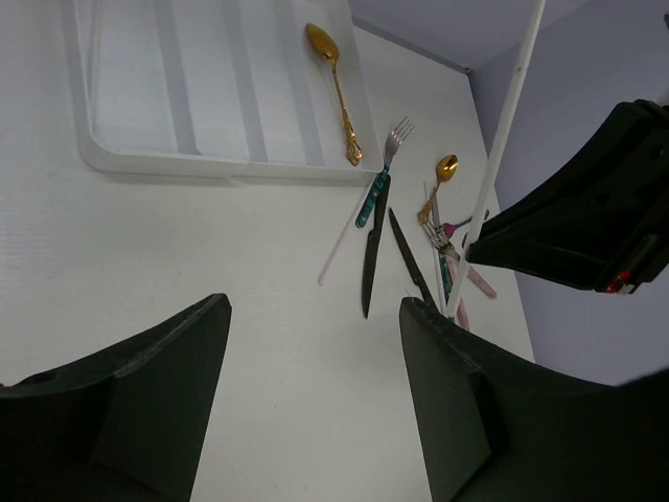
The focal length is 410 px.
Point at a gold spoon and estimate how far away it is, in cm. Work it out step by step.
Position in the image: (321, 42)
Opposite edges: (317, 26), (361, 159)
Span in pixels = √((361 − 317)² + (159 − 26)²) = 140 px
Physical span ≈ 18.6 cm
Distance = focal length × physical span / span in pixels = 410 × 18.6 / 140 = 54.5 cm
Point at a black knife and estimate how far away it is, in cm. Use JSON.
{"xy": [405, 250], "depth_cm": 58.7}
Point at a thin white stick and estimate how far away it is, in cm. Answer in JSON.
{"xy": [479, 224], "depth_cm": 25.5}
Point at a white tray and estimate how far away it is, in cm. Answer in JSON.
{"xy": [191, 88], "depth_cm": 41.5}
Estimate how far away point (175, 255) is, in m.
0.373
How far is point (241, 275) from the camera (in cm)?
41.3
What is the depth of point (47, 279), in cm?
30.6
